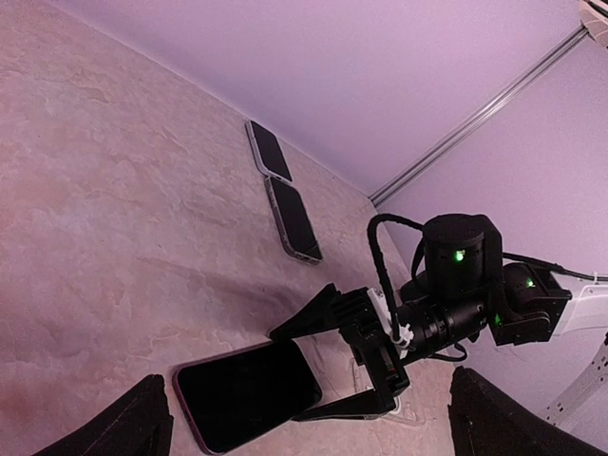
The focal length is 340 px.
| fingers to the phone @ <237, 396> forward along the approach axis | 9.5 centimetres |
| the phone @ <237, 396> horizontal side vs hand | left |
